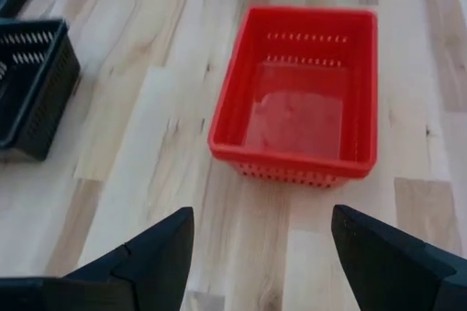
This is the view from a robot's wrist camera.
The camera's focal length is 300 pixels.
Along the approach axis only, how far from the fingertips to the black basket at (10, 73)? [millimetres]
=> I'd say 274 millimetres.
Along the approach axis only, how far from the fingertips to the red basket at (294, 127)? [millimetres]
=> I'd say 186 millimetres.
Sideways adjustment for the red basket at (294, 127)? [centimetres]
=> Roughly 4.6 centimetres right.
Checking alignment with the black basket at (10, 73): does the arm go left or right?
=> Left, I think.
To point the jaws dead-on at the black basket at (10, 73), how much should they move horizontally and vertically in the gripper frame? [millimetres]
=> Move the gripper 281 millimetres left and 41 millimetres up.
